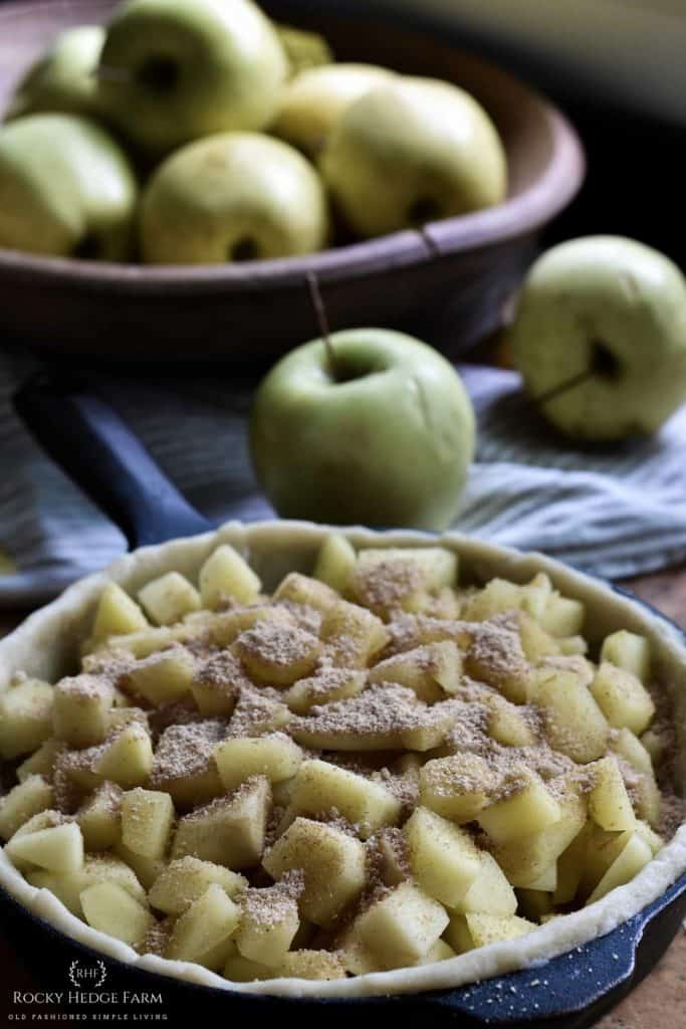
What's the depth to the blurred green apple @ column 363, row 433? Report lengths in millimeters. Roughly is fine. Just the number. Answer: 698
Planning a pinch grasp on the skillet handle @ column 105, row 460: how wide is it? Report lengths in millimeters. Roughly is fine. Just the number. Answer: 25
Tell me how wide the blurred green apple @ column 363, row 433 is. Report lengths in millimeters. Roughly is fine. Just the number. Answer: 79
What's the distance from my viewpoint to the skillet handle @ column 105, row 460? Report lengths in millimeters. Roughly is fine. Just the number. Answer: 662
